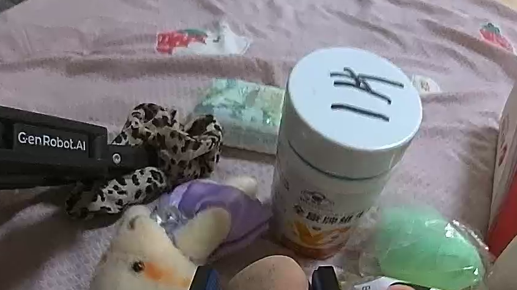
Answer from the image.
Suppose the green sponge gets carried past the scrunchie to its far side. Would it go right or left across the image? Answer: Left
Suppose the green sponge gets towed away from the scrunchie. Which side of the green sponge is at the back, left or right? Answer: Left
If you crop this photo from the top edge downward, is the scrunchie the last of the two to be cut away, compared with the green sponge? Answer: No
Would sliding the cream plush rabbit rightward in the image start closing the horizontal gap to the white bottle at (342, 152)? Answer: Yes
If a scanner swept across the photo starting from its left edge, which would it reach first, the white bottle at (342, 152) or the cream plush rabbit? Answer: The cream plush rabbit
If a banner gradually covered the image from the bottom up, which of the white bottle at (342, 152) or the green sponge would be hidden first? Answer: The green sponge
